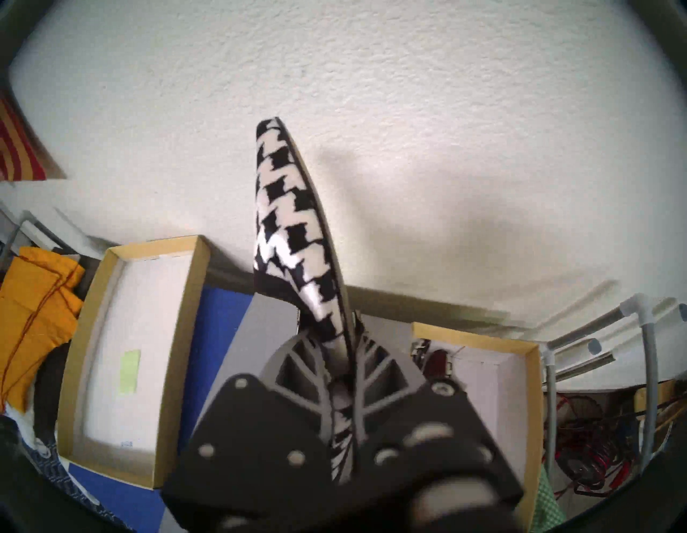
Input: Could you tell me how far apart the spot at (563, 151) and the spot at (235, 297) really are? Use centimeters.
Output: about 35 cm
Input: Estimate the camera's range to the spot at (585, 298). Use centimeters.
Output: about 27 cm
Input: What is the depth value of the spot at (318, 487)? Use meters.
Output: about 0.04 m
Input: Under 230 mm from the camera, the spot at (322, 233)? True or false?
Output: true
